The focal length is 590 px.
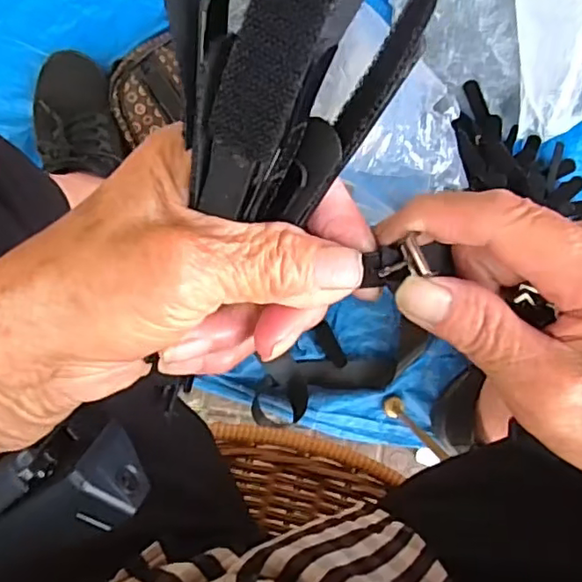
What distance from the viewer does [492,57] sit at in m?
0.600

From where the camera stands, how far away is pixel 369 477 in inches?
16.40

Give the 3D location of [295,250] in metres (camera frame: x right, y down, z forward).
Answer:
(0.002, -0.012, 0.176)

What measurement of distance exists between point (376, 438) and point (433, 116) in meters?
0.362

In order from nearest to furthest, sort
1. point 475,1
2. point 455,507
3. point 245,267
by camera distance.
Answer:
point 245,267 < point 455,507 < point 475,1

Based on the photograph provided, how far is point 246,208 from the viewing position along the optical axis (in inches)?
6.71

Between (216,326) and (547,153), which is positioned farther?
(547,153)

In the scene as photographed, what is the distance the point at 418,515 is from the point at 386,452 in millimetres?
295

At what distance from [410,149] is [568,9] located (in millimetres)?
197

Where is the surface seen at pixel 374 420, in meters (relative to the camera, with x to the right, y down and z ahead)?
(0.097, 0.146, 0.682)

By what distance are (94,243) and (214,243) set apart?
3.1 centimetres

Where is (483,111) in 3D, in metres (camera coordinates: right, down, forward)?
(0.216, -0.202, 0.638)

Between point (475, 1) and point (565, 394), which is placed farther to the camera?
point (475, 1)

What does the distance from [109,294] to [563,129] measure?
0.609 meters

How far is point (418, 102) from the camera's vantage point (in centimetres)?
53.5

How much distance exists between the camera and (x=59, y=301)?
16.1 cm

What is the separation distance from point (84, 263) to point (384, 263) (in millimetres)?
89

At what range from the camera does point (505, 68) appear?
1.976 ft

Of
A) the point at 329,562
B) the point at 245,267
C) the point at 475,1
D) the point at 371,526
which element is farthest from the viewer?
the point at 475,1

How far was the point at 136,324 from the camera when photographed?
16.1 cm

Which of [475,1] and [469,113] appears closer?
[475,1]

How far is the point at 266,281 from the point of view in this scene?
0.172m

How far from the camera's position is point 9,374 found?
0.564 feet
